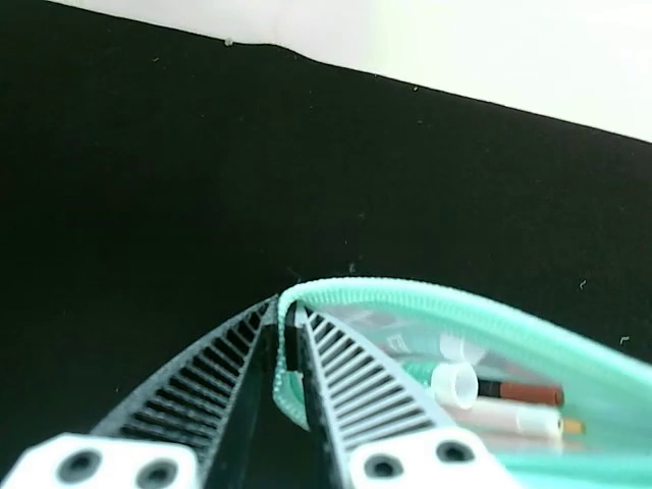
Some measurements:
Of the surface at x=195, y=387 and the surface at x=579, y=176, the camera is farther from the surface at x=579, y=176.
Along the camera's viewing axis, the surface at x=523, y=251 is 265 mm out.
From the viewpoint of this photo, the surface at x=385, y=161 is 264 mm away.
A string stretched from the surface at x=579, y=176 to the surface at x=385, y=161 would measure 116 mm.
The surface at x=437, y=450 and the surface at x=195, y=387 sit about 50 mm from each other.
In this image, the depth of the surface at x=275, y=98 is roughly 264 mm.
